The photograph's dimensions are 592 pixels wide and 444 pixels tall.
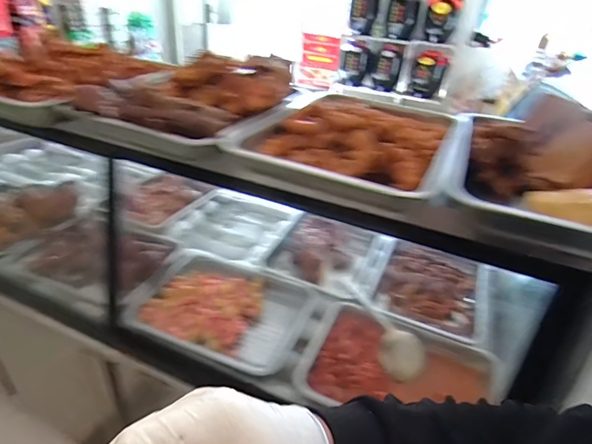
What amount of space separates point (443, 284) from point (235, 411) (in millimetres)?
991

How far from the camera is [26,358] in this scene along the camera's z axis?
130.7cm

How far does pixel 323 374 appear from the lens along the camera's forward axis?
0.802m

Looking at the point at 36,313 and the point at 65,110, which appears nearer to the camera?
the point at 65,110

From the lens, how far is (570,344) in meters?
1.154

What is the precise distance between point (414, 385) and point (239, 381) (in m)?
0.382

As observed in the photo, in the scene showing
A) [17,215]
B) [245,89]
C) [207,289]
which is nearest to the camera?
[245,89]

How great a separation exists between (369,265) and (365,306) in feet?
0.719

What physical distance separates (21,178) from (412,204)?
1.530 m

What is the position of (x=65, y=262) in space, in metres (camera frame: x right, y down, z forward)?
(-0.653, 0.115, 1.095)

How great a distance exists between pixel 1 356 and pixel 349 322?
1180mm

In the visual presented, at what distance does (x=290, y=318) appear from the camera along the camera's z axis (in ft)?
3.145

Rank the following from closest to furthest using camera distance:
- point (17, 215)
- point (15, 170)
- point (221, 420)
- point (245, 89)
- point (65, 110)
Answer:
point (221, 420) → point (65, 110) → point (245, 89) → point (17, 215) → point (15, 170)

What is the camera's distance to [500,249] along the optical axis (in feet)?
1.625

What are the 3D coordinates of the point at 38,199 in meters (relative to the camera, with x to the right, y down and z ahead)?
(-0.749, -0.066, 1.124)

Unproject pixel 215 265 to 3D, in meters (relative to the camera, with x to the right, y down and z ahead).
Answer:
(-0.226, 0.122, 1.088)

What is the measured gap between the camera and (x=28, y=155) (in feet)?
5.187

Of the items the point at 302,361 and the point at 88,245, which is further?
the point at 88,245

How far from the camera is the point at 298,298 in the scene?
1.022m

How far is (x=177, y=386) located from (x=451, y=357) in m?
0.614

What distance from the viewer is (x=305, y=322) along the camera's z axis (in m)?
0.946

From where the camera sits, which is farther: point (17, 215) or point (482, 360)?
point (17, 215)

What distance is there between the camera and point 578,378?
1.182 metres
